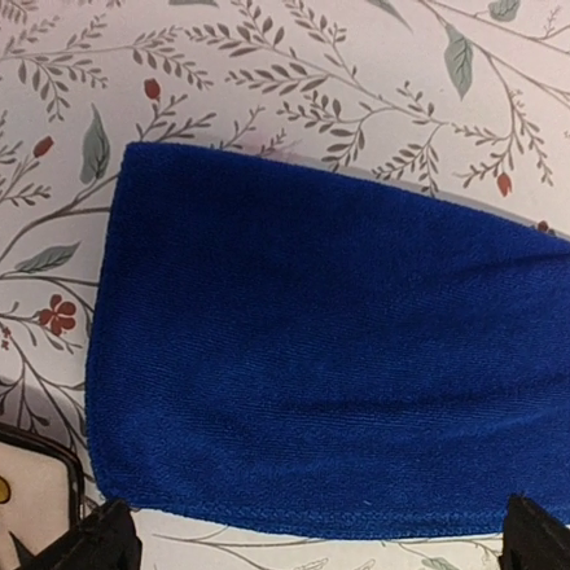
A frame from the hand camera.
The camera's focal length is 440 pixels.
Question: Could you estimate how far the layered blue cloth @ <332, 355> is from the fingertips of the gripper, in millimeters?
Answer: 78 millimeters from the fingertips.

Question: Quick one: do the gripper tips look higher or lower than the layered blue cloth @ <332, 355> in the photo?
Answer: The gripper tips are lower in the photo.

